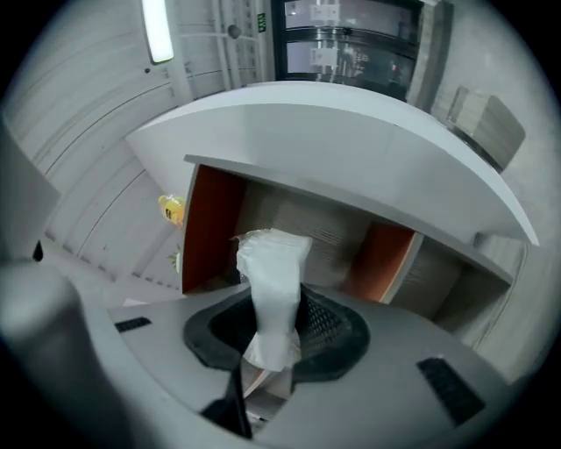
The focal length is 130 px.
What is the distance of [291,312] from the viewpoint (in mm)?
89

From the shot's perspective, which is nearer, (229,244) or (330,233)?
(330,233)

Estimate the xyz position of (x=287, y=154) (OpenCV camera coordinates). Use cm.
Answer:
(1.3, -13.4, 25.8)

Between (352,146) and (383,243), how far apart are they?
154 mm

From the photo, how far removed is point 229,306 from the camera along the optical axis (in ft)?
0.211

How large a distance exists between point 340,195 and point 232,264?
0.307 m

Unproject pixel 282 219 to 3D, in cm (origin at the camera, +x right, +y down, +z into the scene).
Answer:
(0.4, 0.0, 27.4)

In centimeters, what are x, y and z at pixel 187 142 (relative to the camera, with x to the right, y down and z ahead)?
(-33.0, -27.1, 37.0)

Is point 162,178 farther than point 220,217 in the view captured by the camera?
Yes

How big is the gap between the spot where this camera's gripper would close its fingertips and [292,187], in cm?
9.5

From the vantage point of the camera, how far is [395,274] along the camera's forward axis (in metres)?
0.096

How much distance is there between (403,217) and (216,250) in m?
0.318

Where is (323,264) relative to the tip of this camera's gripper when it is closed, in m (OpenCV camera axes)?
(0.093, 0.038, 0.147)

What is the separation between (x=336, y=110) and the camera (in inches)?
6.18

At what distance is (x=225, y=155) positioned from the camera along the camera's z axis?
344mm

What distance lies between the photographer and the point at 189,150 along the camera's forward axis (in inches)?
15.68

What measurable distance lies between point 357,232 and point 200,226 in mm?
287

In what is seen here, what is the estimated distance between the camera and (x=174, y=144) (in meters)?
0.411

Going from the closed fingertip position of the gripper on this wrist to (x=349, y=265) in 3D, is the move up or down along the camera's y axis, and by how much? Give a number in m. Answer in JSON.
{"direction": "down", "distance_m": 0.038}

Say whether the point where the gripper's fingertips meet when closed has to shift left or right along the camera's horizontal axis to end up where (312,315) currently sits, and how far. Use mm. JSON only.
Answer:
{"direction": "right", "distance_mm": 28}

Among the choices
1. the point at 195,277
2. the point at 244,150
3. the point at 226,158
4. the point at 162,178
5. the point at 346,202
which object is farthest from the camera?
the point at 162,178

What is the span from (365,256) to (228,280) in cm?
30.4

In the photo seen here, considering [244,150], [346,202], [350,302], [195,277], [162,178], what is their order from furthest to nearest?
[162,178] > [244,150] > [195,277] > [346,202] > [350,302]

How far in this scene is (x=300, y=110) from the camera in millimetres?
179

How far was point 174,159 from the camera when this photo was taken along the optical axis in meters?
0.504

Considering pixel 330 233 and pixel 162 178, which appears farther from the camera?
pixel 162 178
